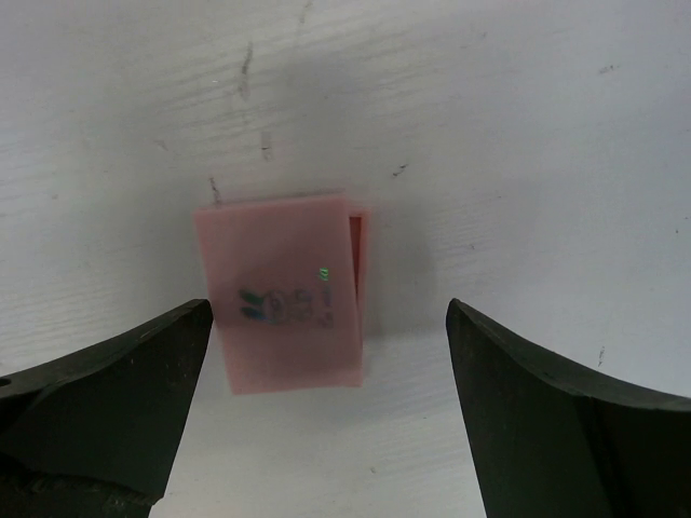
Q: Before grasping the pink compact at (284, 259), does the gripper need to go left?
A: yes
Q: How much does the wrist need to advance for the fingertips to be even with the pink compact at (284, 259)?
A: Still 1.2cm.
